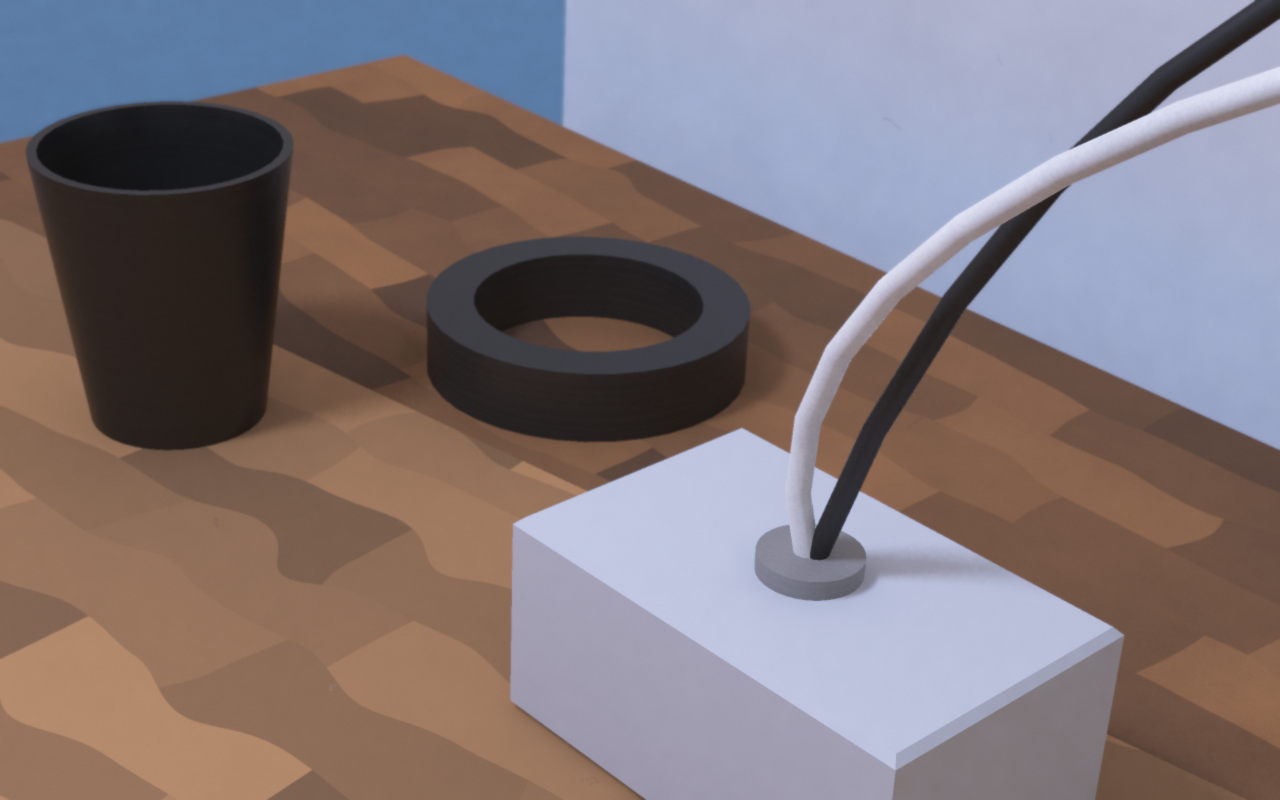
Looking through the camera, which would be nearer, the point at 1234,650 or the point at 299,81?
the point at 1234,650

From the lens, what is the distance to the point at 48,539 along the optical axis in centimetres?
58.3

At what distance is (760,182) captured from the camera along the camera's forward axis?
97.6cm

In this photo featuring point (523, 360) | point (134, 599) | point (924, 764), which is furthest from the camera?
point (523, 360)

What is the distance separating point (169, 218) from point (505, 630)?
0.499 feet

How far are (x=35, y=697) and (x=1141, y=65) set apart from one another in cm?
48.5

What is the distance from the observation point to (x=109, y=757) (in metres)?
0.50

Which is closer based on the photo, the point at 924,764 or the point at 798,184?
the point at 924,764

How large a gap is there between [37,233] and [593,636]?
1.244ft

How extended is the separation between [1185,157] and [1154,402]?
0.14 meters

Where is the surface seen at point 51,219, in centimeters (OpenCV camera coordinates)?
(-17.0, -5.2, 59.9)

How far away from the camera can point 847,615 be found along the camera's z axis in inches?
18.30

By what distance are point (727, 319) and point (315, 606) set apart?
0.607ft

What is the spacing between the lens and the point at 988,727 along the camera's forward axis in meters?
0.44

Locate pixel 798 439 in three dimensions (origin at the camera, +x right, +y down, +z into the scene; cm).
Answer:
(3.5, 0.9, 46.1)

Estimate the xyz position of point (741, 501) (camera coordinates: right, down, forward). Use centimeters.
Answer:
(2.5, 2.5, 50.8)

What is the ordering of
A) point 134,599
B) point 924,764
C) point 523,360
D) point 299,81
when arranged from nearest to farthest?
point 924,764 < point 134,599 < point 523,360 < point 299,81

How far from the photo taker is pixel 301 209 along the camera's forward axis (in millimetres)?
806

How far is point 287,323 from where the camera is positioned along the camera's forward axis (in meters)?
0.72

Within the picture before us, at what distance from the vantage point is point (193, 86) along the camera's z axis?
2.71 meters

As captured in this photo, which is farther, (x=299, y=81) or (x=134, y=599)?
(x=299, y=81)

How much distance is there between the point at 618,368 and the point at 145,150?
16.3 centimetres

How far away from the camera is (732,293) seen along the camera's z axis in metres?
0.70
